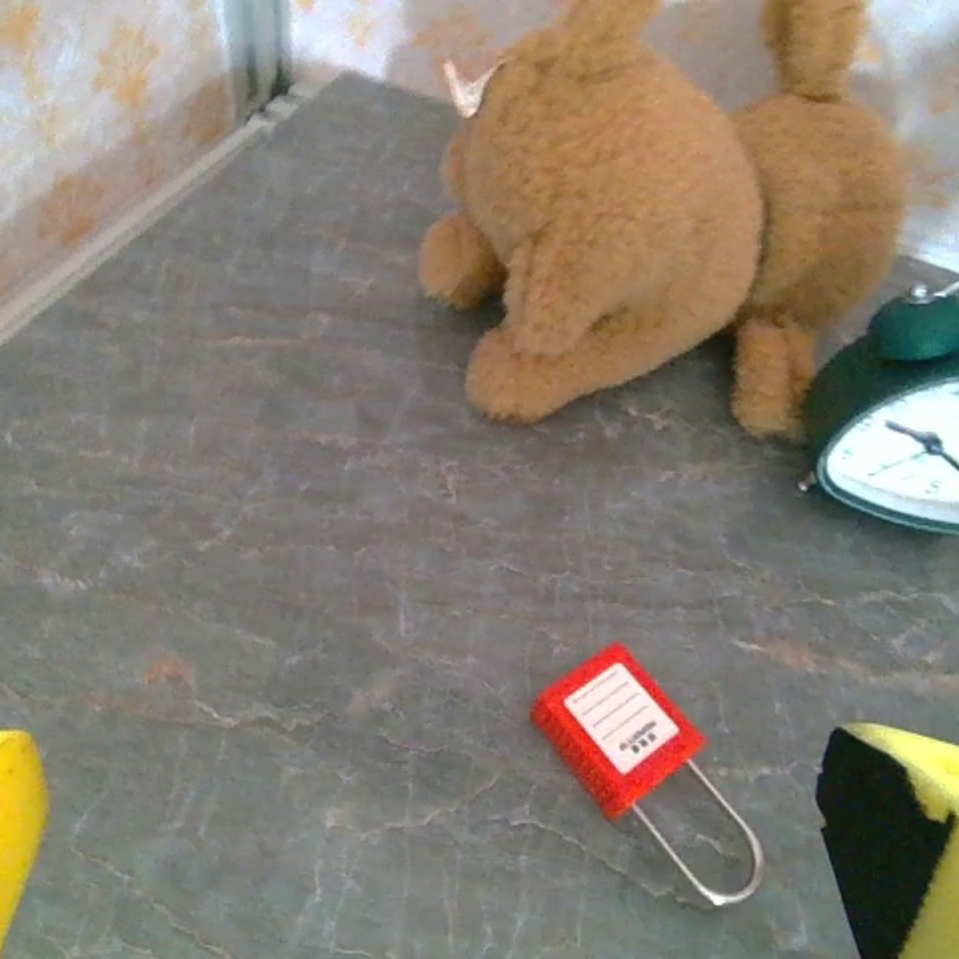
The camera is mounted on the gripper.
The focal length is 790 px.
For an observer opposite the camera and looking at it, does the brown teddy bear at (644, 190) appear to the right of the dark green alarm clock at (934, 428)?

yes

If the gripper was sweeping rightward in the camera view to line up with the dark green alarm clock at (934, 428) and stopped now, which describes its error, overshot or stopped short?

stopped short

